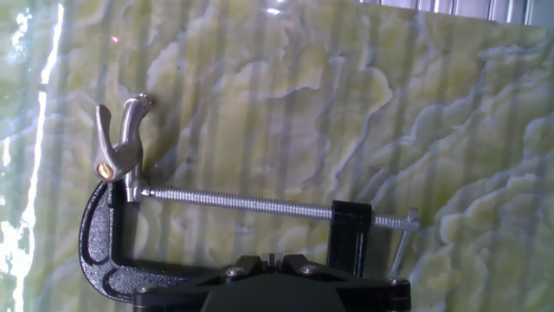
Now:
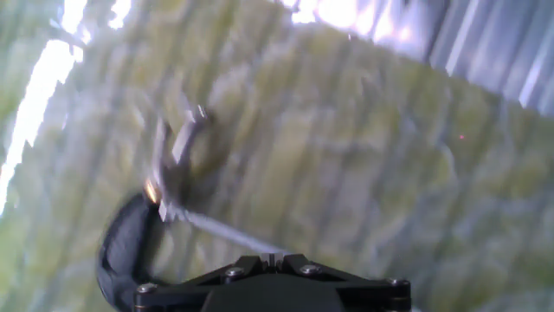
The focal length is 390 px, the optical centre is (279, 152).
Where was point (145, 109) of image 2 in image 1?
[92, 107]
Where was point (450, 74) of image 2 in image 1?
[362, 2]
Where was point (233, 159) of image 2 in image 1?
[184, 133]
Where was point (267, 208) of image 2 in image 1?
[229, 169]
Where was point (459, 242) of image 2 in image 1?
[412, 154]
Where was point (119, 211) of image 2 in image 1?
[90, 206]
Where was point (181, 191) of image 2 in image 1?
[142, 173]
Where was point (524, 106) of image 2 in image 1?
[437, 14]
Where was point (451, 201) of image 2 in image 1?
[395, 118]
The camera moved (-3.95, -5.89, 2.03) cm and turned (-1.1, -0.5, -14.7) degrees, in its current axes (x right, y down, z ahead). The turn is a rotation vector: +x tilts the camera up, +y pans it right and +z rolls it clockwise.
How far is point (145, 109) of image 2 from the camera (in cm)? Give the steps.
Same point in image 1: (92, 107)
Lens distortion: small
With the camera's turn undone = (92, 107) rotated by (1.1, 0.5, 14.7) degrees = (114, 54)
Shift in y = 54 − 109 = -55 px
Pixels from centre = 54 − 152 = -98 px
Depth = (focal length × move down − pixels from centre × move ahead) ÷ shift = (390 × (-5.89) − (-98) × 2.03) ÷ (-55) = (-2297.1 − (-198.94)) ÷ (-55) = -2098.16 ÷ (-55) = 38.1 cm
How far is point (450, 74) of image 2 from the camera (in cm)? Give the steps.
Same point in image 1: (362, 2)
Lens distortion: small
With the camera's turn undone = (362, 2) rotated by (1.1, 0.5, 14.7) degrees = (403, 20)
Shift in y = 20 − 74 = -54 px
Pixels from centre = 20 − 152 = -132 px
Depth = (focal length × move down − pixels from centre × move ahead) ÷ shift = (390 × (-5.89) − (-132) × 2.03) ÷ (-54) = (-2297.1 − (-267.96)) ÷ (-54) = -2029.14 ÷ (-54) = 37.6 cm
